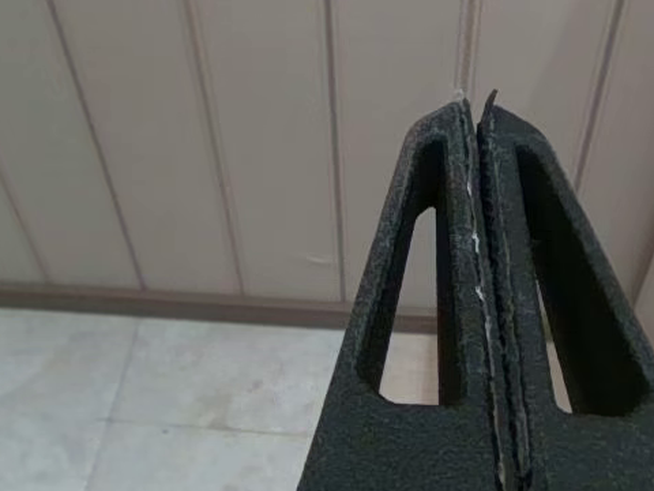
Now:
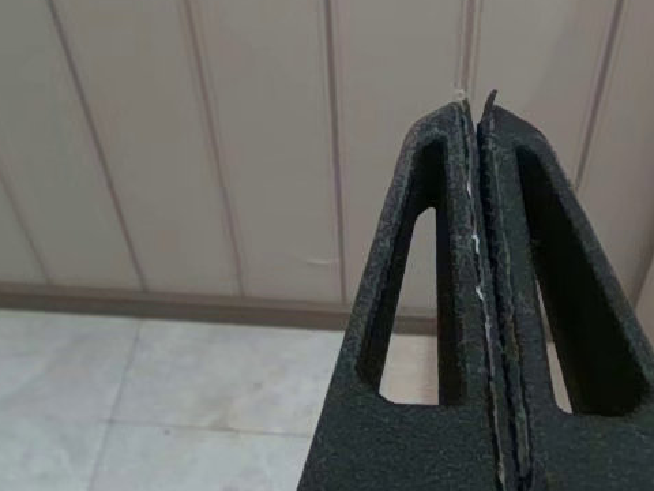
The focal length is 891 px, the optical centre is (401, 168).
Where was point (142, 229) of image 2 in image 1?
[141, 228]
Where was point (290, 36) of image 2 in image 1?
[290, 34]
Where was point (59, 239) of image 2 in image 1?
[58, 238]
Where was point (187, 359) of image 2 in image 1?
[186, 358]
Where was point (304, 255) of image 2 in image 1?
[303, 254]
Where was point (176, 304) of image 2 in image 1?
[175, 303]
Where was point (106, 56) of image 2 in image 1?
[105, 55]
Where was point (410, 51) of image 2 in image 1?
[410, 49]
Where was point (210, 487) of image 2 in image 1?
[209, 486]
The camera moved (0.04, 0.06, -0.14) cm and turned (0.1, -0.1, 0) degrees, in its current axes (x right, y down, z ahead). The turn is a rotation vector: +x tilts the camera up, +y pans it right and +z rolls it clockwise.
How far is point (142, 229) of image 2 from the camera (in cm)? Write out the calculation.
Same point in image 1: (141, 228)
Lens distortion: small
Corrected for the turn = (141, 228) rotated by (-0.1, 0.1, 0) degrees = (143, 230)
Disparity in x = 143 − 142 = 1 px, too small to triangulate
Depth ≈ 94.9 cm
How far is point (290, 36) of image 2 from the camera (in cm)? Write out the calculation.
Same point in image 1: (290, 34)
Lens distortion: small
Corrected for the turn = (290, 34) rotated by (-0.1, 0.1, 0) degrees = (292, 36)
Disparity in x = 292 − 290 = 2 px, too small to triangulate
Depth ≈ 75.6 cm
